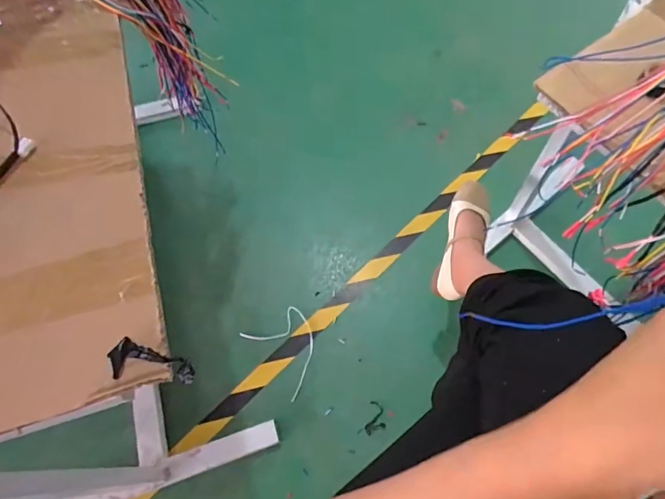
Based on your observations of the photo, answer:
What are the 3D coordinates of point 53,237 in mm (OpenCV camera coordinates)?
(-259, -11, 456)

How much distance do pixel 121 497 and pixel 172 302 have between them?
0.373m

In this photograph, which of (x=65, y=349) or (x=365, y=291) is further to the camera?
(x=365, y=291)

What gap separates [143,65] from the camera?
772mm

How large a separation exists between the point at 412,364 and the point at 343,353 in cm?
15.8

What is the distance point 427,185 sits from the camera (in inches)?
45.97

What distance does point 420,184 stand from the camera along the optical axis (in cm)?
116.0

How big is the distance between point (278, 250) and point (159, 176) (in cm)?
29.9

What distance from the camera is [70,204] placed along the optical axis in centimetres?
43.9

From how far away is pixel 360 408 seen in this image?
38.04 inches

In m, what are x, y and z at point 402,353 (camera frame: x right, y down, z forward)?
(0.159, 0.232, 1.015)

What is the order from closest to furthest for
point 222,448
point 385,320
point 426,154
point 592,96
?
point 592,96, point 222,448, point 385,320, point 426,154

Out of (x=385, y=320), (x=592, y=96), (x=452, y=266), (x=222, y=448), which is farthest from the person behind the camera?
(x=385, y=320)

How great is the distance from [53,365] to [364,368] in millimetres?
625

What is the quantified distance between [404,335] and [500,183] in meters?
0.497

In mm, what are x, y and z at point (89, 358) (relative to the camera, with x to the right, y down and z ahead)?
(-263, 119, 527)

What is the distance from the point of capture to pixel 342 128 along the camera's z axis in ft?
3.548

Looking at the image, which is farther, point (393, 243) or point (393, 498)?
point (393, 243)

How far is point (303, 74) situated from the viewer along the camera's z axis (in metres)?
1.015

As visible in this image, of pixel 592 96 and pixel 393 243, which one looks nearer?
pixel 592 96

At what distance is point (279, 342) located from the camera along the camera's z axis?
103.0 cm

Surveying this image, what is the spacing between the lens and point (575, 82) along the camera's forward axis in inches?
19.35

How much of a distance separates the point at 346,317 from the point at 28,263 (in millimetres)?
682
